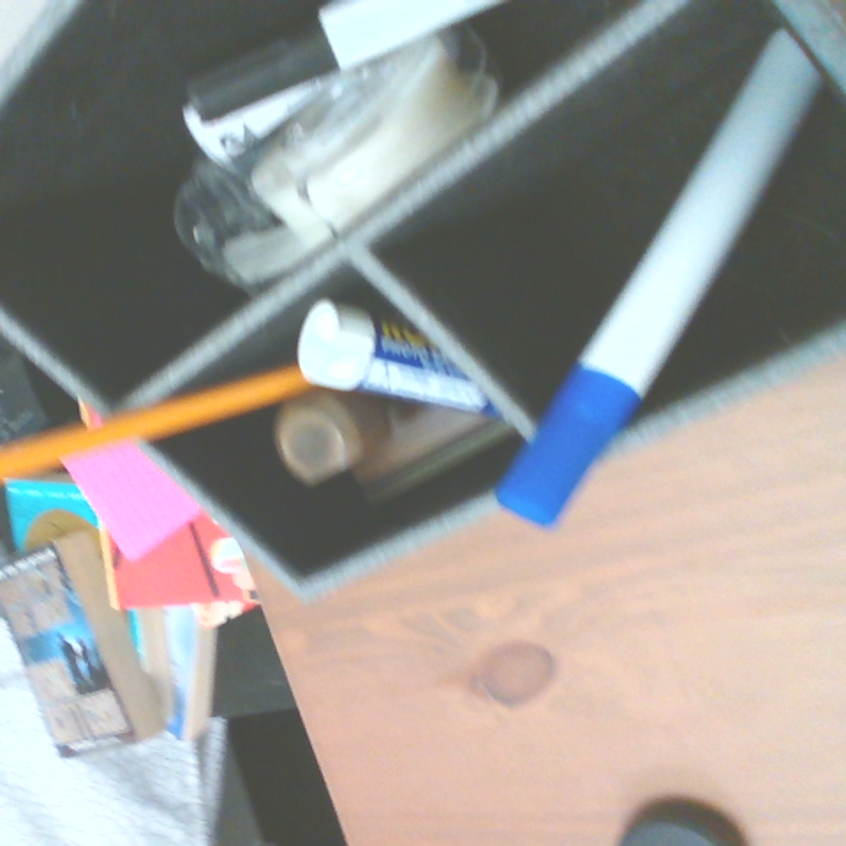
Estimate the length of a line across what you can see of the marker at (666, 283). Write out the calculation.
Real size: about 1.3 cm
Endpoints: (638, 266), (698, 302)
Size in the image = sqrt((698 - 638)^2 + (302 - 266)^2) = 70 px
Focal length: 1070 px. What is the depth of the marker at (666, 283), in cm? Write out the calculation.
Distance from the camera = focal length * real size / size in the image = 1070 * 1.3 / 70 = 19.9 cm
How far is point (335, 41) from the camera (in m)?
0.228
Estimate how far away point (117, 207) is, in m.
0.294
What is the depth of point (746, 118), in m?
0.211
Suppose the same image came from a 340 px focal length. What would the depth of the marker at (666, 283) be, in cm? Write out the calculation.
Distance from the camera = focal length * real size / size in the image = 340 * 1.3 / 70 = 6.3 cm
